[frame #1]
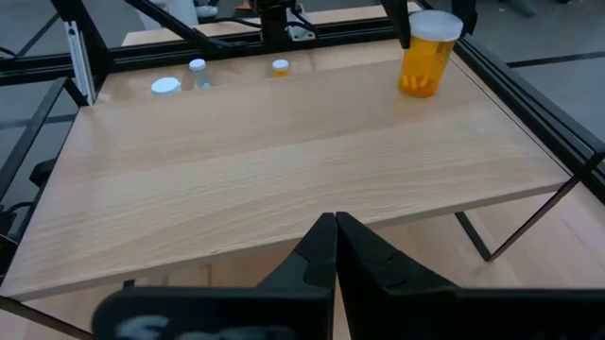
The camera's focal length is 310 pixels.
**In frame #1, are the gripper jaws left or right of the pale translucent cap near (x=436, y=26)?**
left

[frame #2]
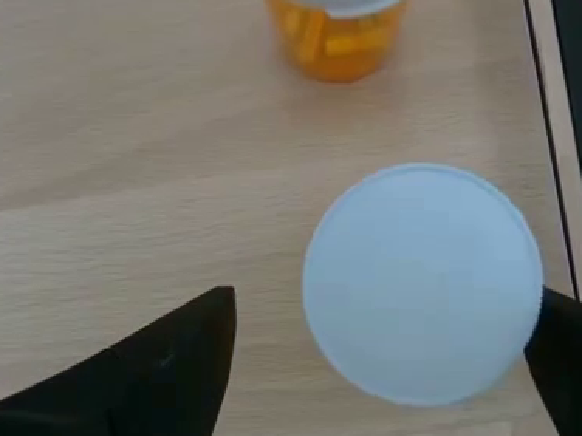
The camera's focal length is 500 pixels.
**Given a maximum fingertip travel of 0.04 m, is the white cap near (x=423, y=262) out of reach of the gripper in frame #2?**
no

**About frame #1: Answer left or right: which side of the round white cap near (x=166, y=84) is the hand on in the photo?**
right

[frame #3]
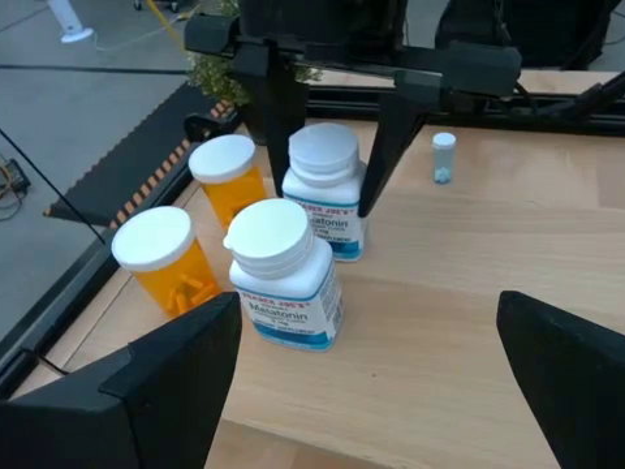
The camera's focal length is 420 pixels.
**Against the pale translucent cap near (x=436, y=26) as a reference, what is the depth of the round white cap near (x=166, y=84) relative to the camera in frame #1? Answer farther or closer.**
farther

